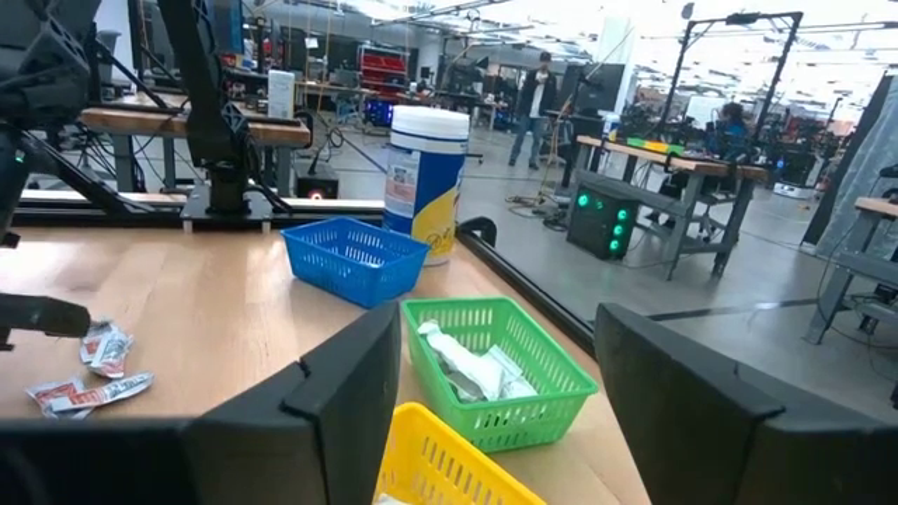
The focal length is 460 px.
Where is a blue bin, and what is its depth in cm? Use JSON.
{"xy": [351, 271], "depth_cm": 51.8}
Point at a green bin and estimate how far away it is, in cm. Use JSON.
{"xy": [503, 425], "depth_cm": 33.6}
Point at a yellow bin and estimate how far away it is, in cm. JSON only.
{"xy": [438, 470], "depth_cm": 26.9}
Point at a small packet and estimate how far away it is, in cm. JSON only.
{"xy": [122, 387], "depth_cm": 34.7}
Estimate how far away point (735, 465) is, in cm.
5.9
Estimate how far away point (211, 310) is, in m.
0.47
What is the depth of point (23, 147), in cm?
34.3
